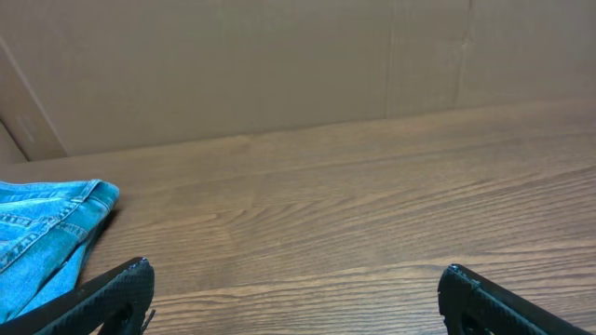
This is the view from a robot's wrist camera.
Seen from the camera, which is farther off, the spot at pixel (579, 274) or the spot at pixel (489, 18)? The spot at pixel (489, 18)
Is the spot at pixel (363, 128) less than 11 inches out from the lens? Nope
How far away does the spot at pixel (40, 285) sit from the point where this was shot? 11.6 inches
which is deeper the spot at pixel (506, 98) or the spot at pixel (282, 259) The spot at pixel (506, 98)
dist the spot at pixel (579, 274) to the spot at pixel (40, 285)? 20.0 inches
Compute the norm of the vector from the spot at pixel (506, 98) to the spot at pixel (449, 113). 5.3 inches
distance from camera to the spot at pixel (449, 113)? 24.1 inches
Say how far the spot at pixel (489, 18) is from the spot at pixel (282, 259). 22.2 inches
